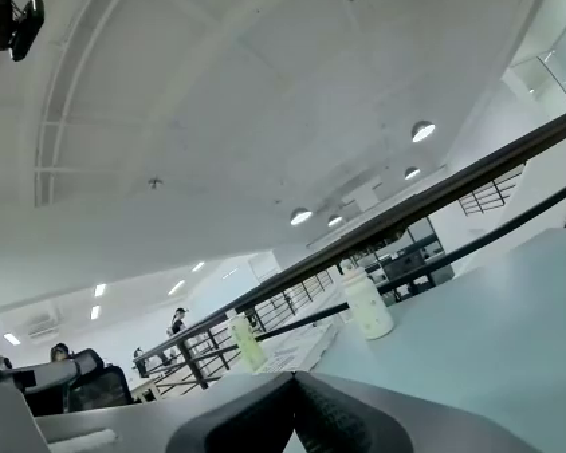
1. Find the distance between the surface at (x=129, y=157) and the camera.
The range from the camera to the surface at (x=129, y=157) is 2614 millimetres.
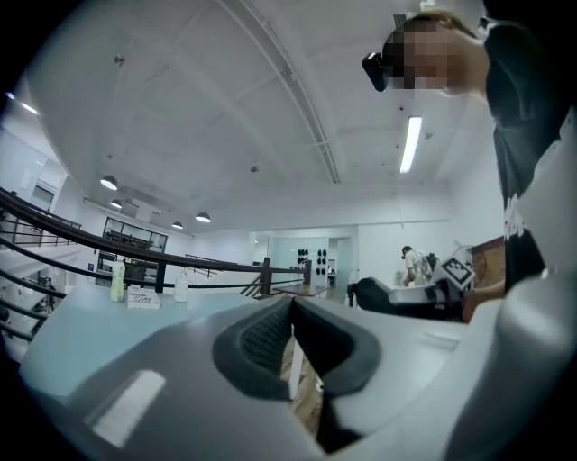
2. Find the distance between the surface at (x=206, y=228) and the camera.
The range from the camera to the surface at (x=206, y=228) is 5784 millimetres.
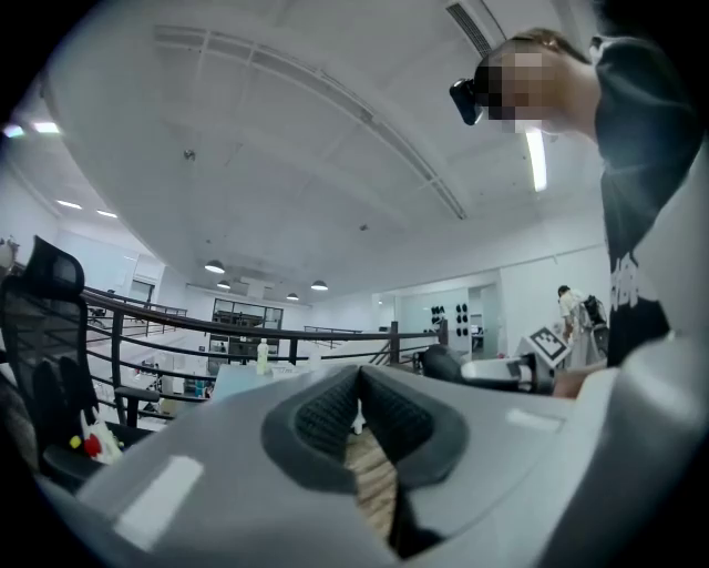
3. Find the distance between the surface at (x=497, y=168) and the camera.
The range from the camera to the surface at (x=497, y=168) is 2025 millimetres.
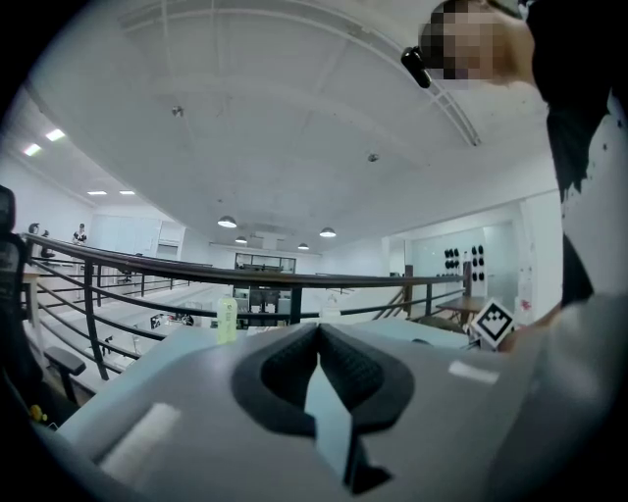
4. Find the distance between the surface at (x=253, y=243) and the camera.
The range from the camera to the surface at (x=253, y=243) is 7041 millimetres.
